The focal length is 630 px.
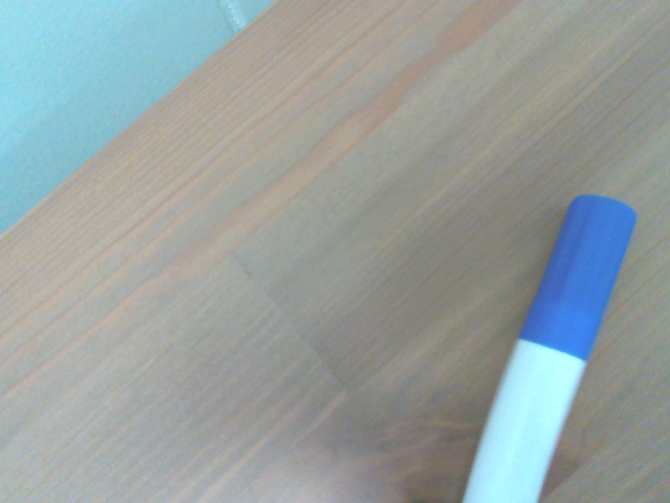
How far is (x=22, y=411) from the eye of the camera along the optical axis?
0.17 m

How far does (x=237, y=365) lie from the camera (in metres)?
0.17

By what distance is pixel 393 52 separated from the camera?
0.17 meters

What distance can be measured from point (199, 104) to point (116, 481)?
10.2 cm

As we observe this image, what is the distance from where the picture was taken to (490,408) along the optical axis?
0.530 ft

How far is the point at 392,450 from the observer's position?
0.531 ft

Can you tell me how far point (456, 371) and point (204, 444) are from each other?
0.07 meters

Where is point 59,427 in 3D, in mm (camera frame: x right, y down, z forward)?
(-72, 47, 168)

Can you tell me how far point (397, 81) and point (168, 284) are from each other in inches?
3.27

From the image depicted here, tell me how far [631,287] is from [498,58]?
0.229 feet

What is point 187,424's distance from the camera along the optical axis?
0.544ft

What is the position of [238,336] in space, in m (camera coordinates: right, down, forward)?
(-0.026, 0.024, 0.168)

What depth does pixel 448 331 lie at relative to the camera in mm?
165

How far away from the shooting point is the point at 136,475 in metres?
0.17

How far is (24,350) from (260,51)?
10.3 centimetres

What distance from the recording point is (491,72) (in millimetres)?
173

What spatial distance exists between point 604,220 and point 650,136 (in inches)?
1.44

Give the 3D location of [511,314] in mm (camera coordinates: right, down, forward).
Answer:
(45, 18, 165)
